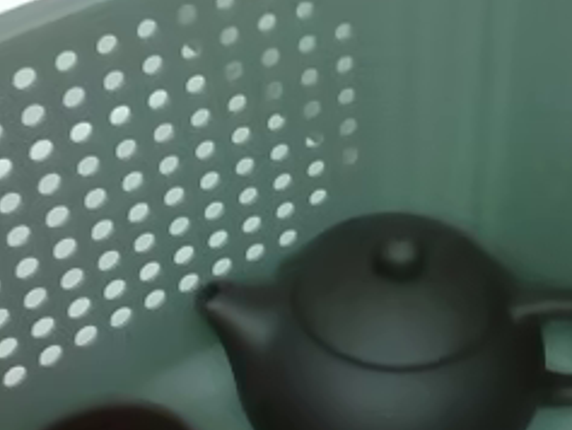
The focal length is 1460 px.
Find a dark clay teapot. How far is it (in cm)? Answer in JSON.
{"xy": [387, 363], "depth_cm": 36.9}
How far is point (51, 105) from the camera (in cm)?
33.1
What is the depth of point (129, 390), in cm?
40.5
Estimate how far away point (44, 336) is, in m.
0.37
